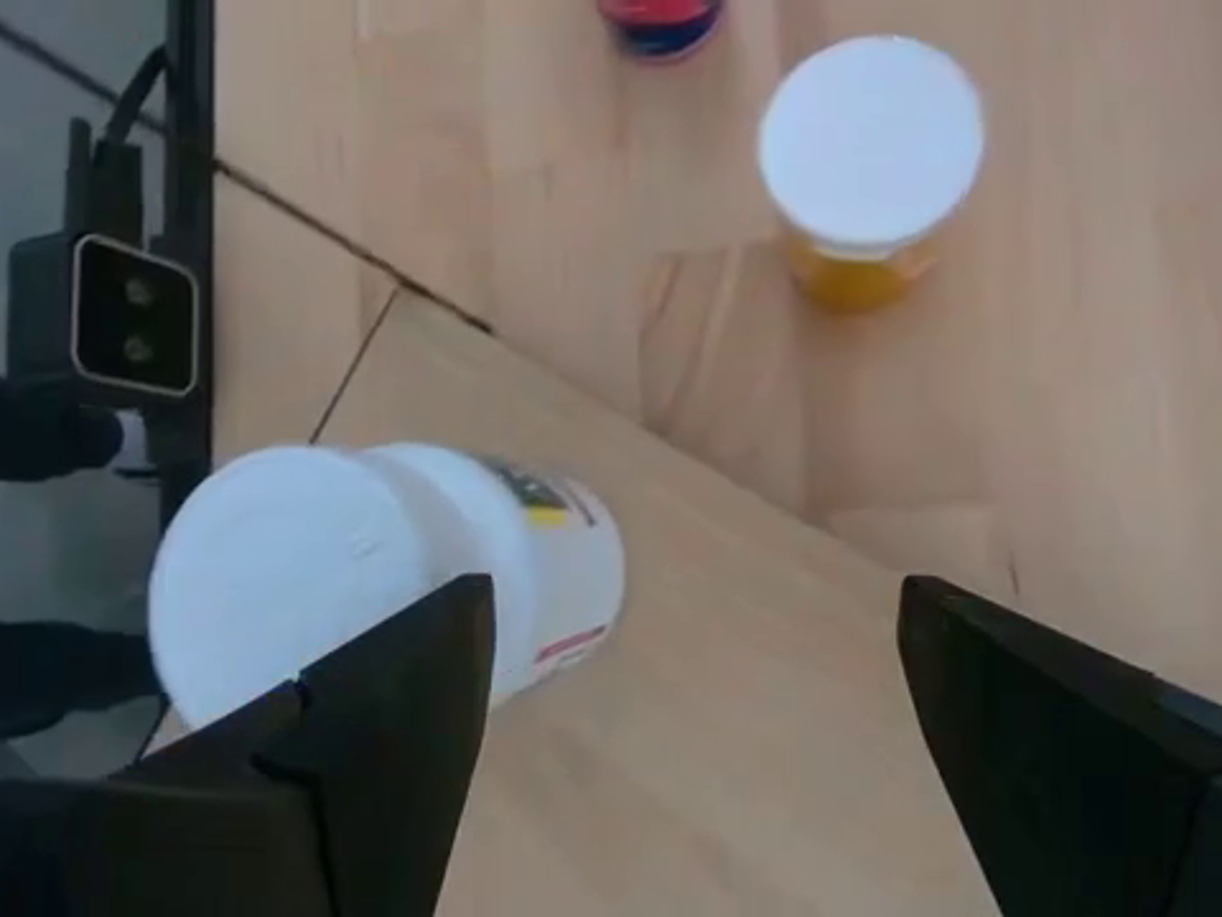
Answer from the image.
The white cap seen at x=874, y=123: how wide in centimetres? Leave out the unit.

4.5

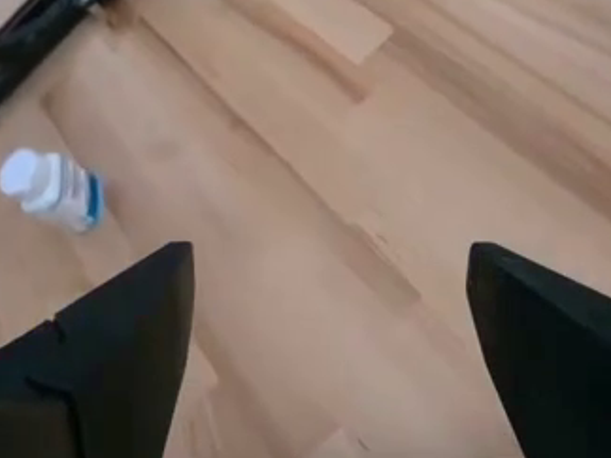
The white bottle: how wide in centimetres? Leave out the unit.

5.3

